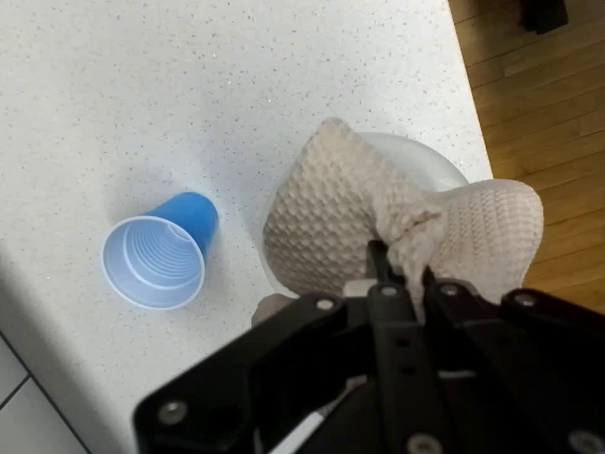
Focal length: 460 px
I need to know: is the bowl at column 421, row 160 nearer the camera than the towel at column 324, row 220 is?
no
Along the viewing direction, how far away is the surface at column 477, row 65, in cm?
117.1
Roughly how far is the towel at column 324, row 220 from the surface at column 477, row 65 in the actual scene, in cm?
116.2
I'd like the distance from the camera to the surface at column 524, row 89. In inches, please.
46.2
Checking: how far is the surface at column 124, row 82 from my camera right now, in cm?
45.5
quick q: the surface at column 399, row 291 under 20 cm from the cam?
yes
